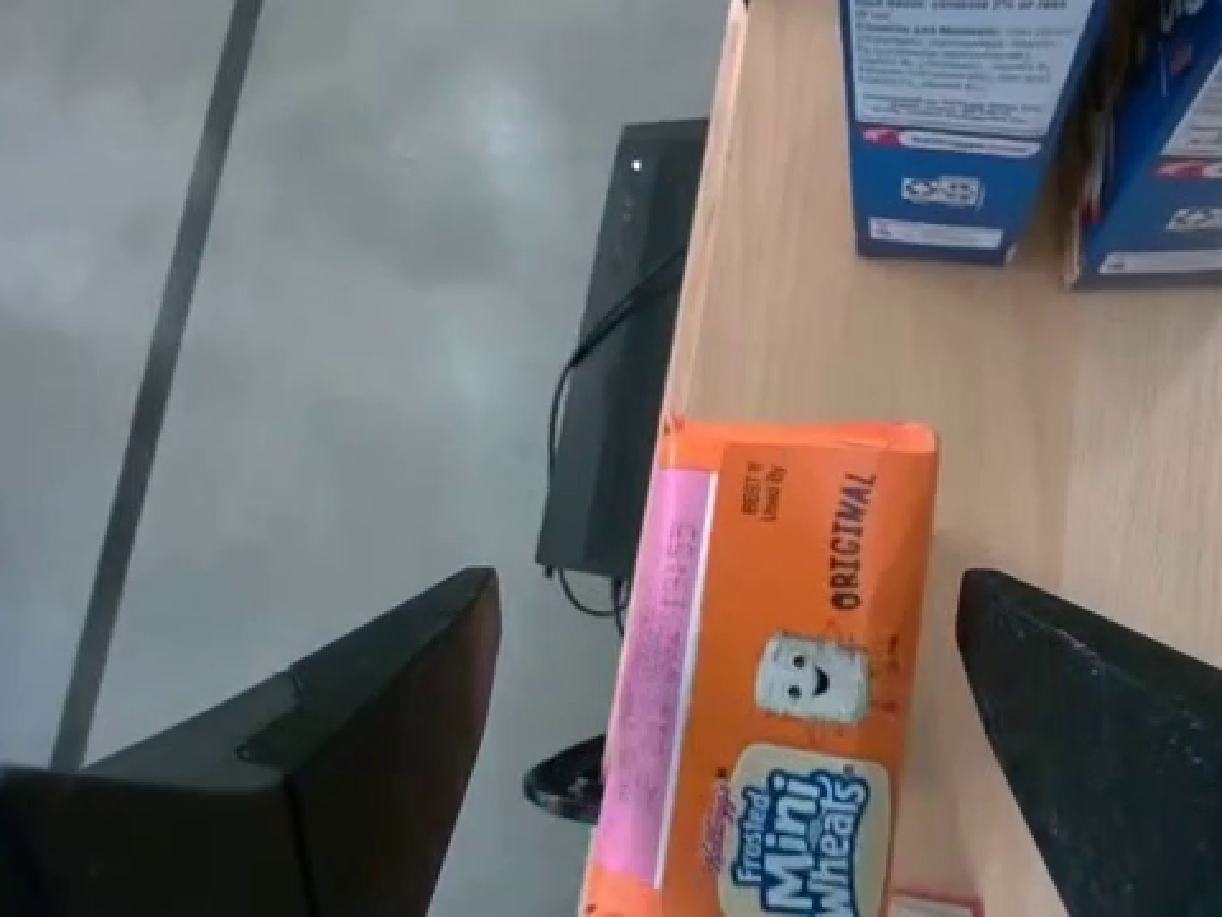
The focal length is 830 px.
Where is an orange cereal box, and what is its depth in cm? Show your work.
Position in the image: (757, 722)
Edge pixels: (622, 655), (910, 691)
Apparent span = √((910 - 622)² + (691 - 655)²) = 290 px
True span ≈ 3.8 cm
Depth = focal length · true span / apparent span = 830 · 3.8 / 290 = 10.9 cm
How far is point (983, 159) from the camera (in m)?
0.173
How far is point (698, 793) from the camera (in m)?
0.102
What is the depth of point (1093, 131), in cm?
18.8
